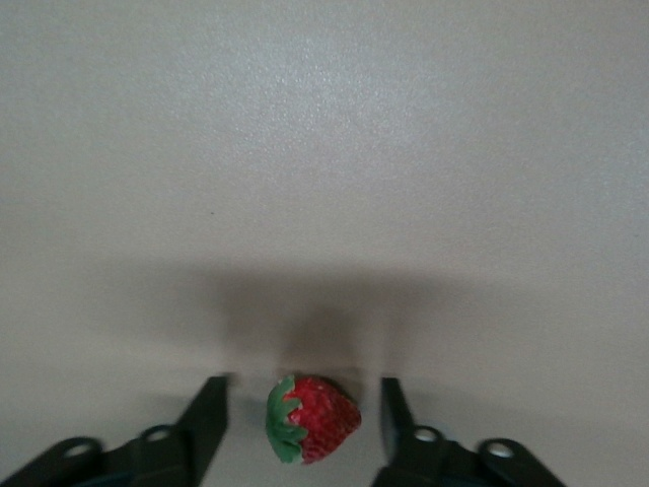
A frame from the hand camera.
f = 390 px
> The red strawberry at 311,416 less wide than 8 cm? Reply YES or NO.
YES
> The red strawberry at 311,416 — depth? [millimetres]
143 mm
